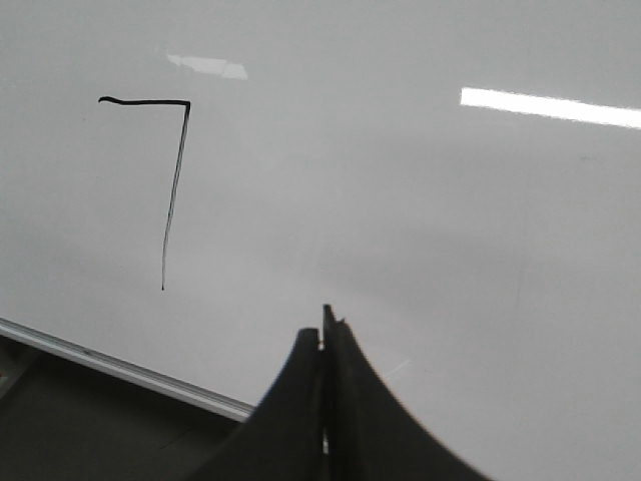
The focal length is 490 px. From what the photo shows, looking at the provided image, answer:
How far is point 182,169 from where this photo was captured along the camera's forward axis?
41.4cm

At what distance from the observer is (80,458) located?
1119mm

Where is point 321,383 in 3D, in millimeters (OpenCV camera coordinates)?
(1, 27, 88)

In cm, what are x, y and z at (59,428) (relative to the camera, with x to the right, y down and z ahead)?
(-59.4, 45.9, 114.6)

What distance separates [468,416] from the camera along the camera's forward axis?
0.37 meters

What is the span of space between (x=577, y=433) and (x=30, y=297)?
49.7 cm

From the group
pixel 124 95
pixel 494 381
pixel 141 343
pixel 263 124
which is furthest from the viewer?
pixel 141 343

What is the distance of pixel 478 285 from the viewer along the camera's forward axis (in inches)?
13.44

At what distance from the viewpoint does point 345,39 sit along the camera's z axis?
0.35 meters

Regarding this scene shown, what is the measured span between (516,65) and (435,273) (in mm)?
146

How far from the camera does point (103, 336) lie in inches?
18.85

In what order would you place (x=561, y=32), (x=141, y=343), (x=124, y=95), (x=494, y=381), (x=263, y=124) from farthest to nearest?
(x=141, y=343)
(x=124, y=95)
(x=263, y=124)
(x=494, y=381)
(x=561, y=32)

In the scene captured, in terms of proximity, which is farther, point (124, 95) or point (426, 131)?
point (124, 95)

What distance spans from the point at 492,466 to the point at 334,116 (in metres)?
0.28

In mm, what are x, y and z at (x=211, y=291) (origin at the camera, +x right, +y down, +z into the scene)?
(-91, 54, 425)

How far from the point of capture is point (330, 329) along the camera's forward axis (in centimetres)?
11.0

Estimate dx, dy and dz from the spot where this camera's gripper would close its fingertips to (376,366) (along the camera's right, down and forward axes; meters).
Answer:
(0.042, 0.074, 0.265)

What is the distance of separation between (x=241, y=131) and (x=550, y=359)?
0.28 m

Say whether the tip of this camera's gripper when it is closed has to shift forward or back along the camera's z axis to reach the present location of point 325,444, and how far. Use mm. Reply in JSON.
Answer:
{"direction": "back", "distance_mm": 23}

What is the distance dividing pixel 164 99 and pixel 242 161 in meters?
0.09

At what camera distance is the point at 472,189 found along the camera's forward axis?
0.33m

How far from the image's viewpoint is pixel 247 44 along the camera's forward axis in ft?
1.24

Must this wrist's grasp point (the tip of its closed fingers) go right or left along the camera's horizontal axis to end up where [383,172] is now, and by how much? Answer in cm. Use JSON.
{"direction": "right", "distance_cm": 4.4}

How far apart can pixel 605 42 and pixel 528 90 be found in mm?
49

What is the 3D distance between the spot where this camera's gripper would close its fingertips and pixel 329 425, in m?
0.03

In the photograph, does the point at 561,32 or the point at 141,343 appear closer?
the point at 561,32

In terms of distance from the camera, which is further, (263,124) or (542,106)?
(263,124)
